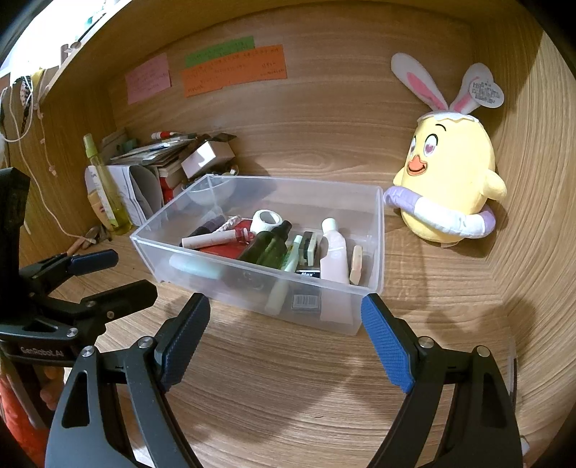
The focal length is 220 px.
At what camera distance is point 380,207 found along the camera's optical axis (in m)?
0.213

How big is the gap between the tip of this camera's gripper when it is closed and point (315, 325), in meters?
0.080

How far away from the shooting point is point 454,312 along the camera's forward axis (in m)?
0.178

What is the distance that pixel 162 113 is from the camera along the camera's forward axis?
369 mm

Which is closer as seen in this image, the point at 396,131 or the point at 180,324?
the point at 180,324

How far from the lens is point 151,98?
0.349 metres

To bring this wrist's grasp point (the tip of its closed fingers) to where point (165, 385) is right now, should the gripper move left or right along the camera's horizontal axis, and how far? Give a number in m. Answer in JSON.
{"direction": "left", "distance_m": 0.042}

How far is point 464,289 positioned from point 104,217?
62.3cm

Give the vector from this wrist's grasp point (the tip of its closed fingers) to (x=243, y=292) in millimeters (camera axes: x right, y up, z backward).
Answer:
(-39, -13, -67)

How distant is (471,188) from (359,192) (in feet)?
0.464

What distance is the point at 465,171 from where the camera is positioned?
0.566 feet

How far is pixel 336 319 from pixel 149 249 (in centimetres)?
20.4

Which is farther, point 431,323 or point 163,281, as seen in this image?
point 163,281

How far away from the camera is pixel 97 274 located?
279 millimetres

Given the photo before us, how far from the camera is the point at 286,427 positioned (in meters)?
0.125

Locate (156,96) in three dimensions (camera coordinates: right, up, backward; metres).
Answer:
(-0.276, 0.306, -0.344)

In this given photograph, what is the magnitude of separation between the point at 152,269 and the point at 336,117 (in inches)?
13.86

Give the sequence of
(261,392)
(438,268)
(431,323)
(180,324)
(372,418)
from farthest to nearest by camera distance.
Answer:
1. (438,268)
2. (431,323)
3. (261,392)
4. (372,418)
5. (180,324)

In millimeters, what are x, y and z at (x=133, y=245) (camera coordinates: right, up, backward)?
(-276, -12, -336)

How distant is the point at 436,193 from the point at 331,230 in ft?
0.452

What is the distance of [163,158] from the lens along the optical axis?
32.1 centimetres

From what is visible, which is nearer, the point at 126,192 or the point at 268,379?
the point at 268,379

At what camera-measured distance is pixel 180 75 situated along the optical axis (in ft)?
1.021

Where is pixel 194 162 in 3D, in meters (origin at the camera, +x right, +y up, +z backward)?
(-0.157, 0.132, -0.347)

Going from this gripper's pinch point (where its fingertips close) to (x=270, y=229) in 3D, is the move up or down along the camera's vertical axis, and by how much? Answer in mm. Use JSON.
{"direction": "up", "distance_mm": 48}

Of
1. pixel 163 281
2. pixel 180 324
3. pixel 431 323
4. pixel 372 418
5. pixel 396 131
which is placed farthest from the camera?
pixel 396 131

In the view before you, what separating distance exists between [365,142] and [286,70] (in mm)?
179
